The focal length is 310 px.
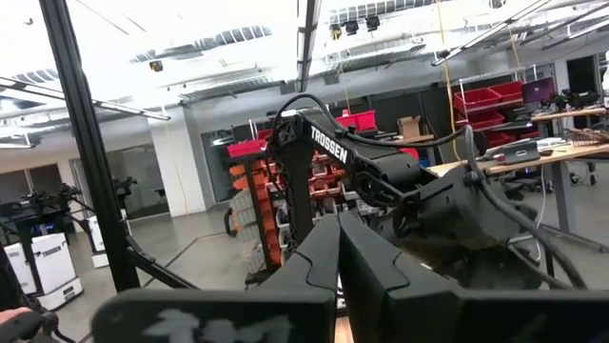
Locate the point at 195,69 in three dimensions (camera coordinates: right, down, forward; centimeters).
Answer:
(-155.9, -147.2, 434.8)

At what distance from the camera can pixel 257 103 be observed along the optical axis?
200.66 inches

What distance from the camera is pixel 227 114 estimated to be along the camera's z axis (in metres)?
5.07

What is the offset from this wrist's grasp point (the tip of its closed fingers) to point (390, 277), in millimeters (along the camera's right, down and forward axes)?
(7, 3, -47)

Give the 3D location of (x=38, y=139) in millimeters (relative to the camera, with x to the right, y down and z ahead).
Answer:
(-3724, -468, 4255)

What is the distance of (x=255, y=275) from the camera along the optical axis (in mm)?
2736

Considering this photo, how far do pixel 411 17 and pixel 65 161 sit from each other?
17.190ft

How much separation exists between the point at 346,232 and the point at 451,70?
556.3 cm

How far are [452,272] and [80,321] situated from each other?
11.364 feet

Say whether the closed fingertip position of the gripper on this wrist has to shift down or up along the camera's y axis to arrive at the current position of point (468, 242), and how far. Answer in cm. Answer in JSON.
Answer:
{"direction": "down", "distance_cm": 4.6}

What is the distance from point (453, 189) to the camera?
28.6cm

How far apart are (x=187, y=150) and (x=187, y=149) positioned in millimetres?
15

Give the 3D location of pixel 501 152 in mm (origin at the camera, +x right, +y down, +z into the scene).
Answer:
(1437, -148, 2240)

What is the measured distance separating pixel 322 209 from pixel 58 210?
2.93m

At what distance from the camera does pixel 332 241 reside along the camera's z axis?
0.263 ft

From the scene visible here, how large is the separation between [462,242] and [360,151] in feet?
0.56

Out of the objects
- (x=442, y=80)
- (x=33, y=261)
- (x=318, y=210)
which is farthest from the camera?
(x=442, y=80)

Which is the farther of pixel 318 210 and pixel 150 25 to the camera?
pixel 150 25

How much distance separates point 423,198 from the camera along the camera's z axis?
317mm

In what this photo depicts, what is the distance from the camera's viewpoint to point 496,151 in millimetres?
2262

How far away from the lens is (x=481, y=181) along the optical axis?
0.28m

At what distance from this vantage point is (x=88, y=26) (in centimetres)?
322.4

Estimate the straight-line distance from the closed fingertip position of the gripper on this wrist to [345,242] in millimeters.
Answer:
25

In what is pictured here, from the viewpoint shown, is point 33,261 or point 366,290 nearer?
point 366,290

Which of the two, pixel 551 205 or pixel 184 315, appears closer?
pixel 184 315

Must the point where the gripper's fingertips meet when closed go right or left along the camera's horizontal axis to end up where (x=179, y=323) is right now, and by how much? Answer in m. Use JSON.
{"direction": "left", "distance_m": 0.025}

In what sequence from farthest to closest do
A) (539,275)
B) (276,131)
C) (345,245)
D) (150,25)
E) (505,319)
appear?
1. (150,25)
2. (276,131)
3. (539,275)
4. (345,245)
5. (505,319)
